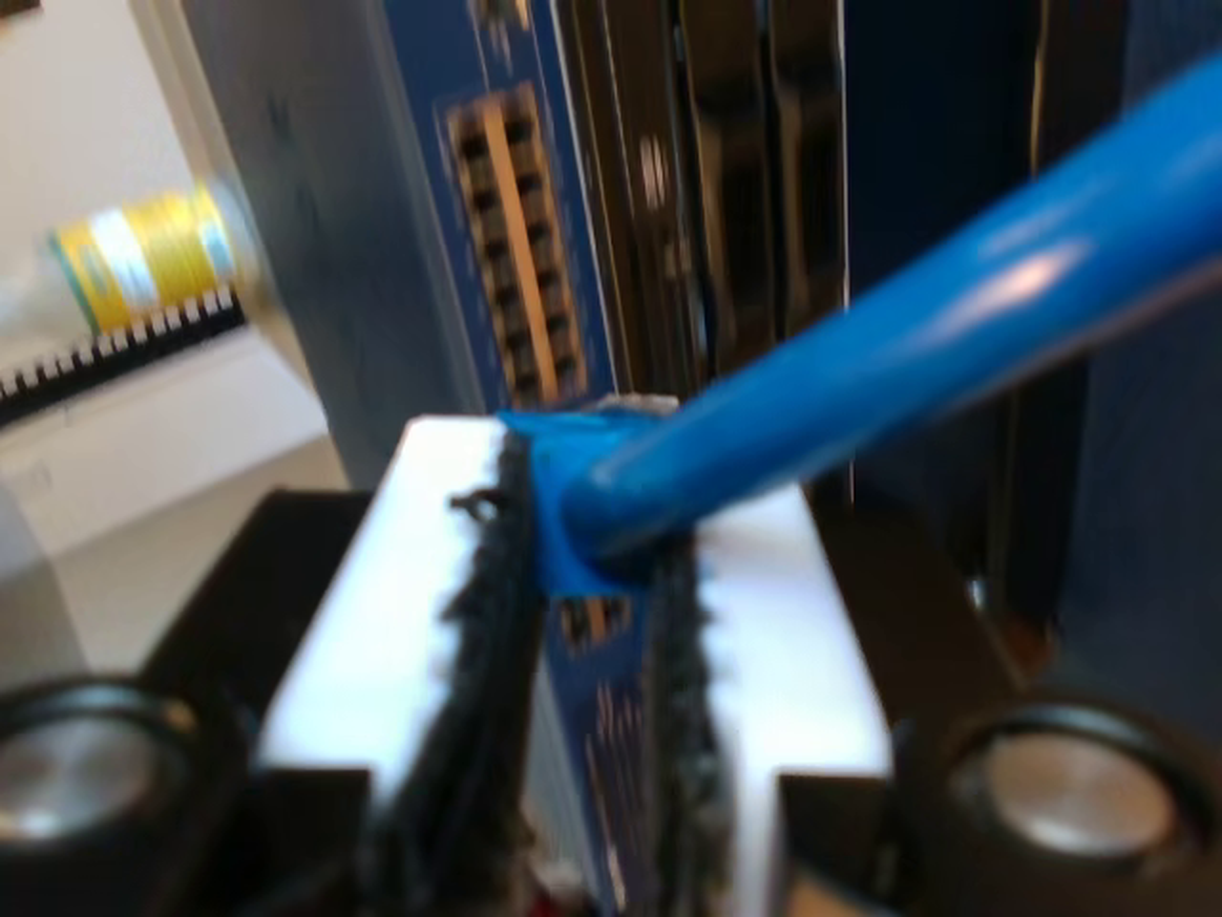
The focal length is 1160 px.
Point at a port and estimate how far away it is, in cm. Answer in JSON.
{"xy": [493, 132], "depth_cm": 30.2}
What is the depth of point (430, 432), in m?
0.10
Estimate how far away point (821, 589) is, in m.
0.08
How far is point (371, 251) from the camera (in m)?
0.37
